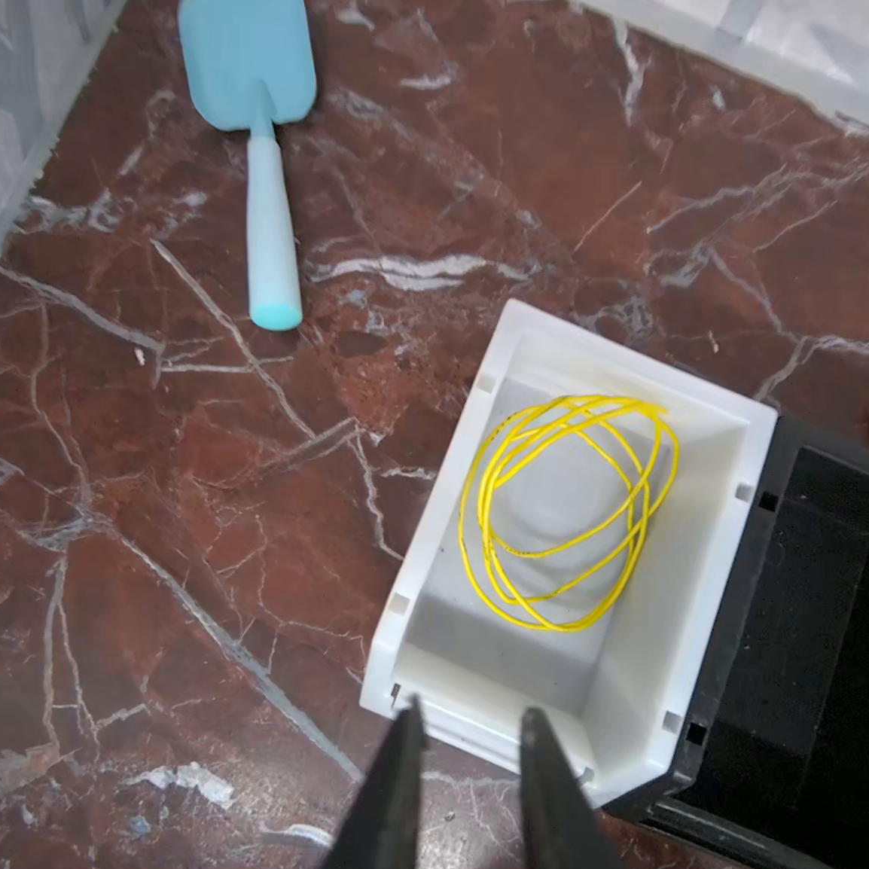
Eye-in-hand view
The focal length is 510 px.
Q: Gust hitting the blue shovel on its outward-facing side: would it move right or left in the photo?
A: right
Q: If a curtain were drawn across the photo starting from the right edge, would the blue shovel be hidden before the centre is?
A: no
